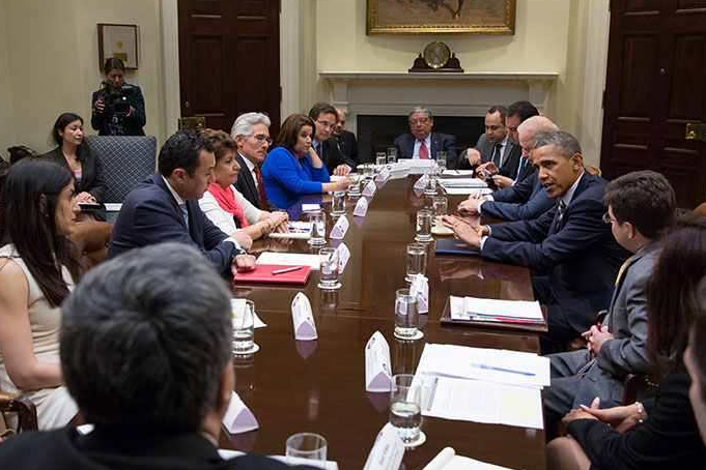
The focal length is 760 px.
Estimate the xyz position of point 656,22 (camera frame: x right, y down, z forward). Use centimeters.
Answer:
(298, -210, 773)

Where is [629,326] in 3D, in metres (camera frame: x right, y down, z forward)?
(0.86, 0.29, 2.43)

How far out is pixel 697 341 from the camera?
1.09 metres

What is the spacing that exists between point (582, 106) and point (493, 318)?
631cm

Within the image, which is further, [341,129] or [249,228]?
[341,129]

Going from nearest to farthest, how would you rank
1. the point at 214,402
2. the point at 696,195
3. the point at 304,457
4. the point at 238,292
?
the point at 214,402 < the point at 304,457 < the point at 238,292 < the point at 696,195

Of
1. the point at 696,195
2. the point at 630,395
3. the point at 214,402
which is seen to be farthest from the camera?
the point at 696,195

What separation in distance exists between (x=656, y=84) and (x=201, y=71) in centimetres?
467

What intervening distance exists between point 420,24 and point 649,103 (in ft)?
8.17

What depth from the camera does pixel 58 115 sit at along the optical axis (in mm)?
7160

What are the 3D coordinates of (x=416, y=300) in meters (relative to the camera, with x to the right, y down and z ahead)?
(0.20, 0.21, 2.43)

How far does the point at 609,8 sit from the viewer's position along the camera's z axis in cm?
802

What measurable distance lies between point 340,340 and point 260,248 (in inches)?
51.4

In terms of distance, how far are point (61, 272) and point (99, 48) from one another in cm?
558

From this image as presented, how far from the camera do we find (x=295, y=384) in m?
1.94

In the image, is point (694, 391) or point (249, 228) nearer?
point (694, 391)

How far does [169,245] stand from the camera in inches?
39.2

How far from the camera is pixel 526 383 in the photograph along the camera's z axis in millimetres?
1990

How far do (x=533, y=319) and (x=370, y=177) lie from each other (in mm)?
3462

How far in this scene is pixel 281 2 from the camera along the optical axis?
8386 mm

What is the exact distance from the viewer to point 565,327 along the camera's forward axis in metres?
3.32

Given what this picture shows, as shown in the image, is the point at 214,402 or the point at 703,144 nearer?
the point at 214,402

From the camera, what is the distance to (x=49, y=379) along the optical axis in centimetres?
207
